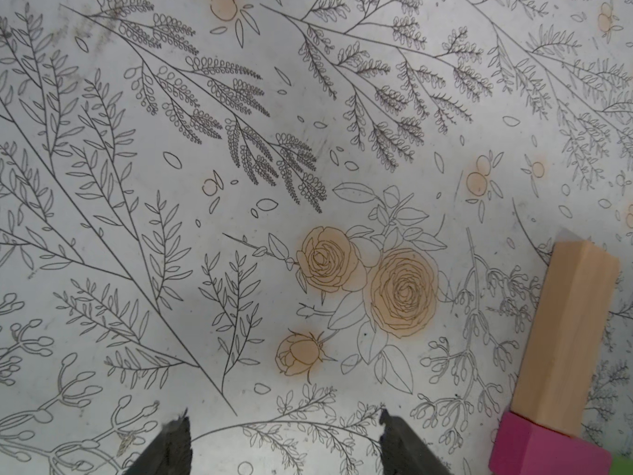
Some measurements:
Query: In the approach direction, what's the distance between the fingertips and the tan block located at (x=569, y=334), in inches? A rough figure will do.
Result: Roughly 2 inches.
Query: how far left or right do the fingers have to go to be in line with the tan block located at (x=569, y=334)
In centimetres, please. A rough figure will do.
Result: Right by 14 centimetres.
